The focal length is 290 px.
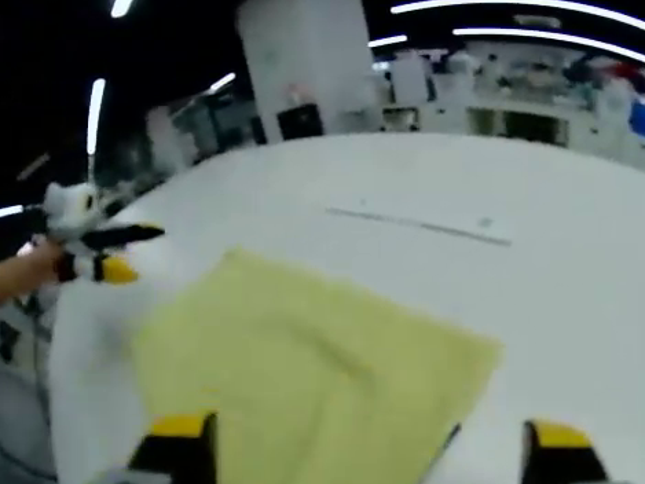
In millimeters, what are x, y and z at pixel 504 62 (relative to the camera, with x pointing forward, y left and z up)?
(4087, -3313, 3761)

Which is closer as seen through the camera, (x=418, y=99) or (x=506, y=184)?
(x=506, y=184)

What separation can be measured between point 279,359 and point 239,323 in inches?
2.93

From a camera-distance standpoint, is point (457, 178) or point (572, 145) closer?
point (457, 178)

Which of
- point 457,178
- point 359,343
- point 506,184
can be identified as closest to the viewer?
point 359,343

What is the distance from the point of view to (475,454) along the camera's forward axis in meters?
0.118

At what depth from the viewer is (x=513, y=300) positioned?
213 millimetres

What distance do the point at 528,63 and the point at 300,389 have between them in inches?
256.72

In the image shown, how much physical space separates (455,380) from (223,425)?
17.8cm

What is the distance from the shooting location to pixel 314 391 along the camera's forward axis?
7.45 inches

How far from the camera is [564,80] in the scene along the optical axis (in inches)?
133.36

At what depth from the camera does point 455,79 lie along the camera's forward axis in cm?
183.9

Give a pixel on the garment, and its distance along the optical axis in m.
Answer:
[310, 370], 0.206 m

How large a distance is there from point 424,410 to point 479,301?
11.9 cm

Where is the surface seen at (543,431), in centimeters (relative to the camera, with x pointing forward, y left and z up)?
(6.3, -7.6, -6.4)

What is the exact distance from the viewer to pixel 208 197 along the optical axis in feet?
2.692

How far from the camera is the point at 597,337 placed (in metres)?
0.146

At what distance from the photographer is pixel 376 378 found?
184 mm

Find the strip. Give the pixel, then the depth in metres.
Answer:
(420, 223), 0.368 metres
